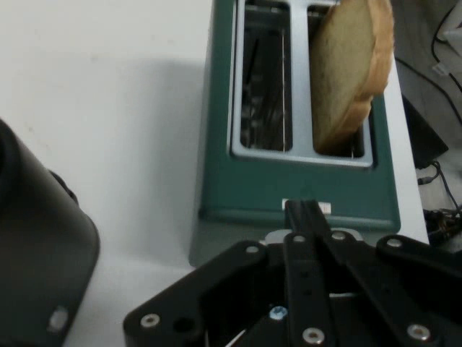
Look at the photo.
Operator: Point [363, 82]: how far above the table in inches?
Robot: Approx. 7.9 inches.
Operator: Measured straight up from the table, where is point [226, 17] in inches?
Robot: Approx. 6.4 inches.
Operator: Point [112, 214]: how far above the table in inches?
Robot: Approx. 0.0 inches.
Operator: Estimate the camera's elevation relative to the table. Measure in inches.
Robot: Approx. 16.4 inches.
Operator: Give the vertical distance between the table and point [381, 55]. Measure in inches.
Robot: Approx. 8.5 inches.
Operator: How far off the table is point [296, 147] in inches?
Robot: Approx. 6.7 inches.
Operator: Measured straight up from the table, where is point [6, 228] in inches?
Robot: Approx. 7.0 inches.
